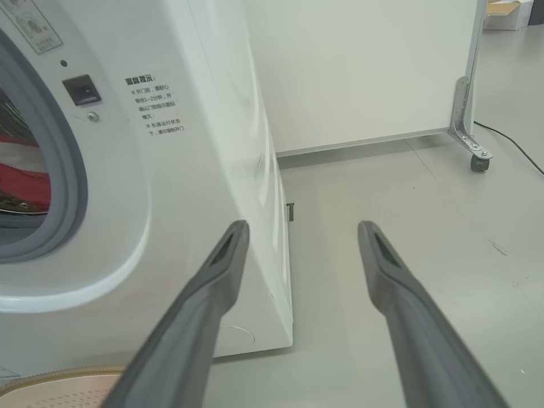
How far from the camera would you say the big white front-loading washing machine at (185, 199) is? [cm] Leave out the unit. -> 25.9
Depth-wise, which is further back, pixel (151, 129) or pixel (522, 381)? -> pixel (522, 381)
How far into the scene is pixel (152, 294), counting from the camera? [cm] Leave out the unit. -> 34.6
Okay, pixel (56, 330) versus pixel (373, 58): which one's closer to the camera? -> pixel (56, 330)
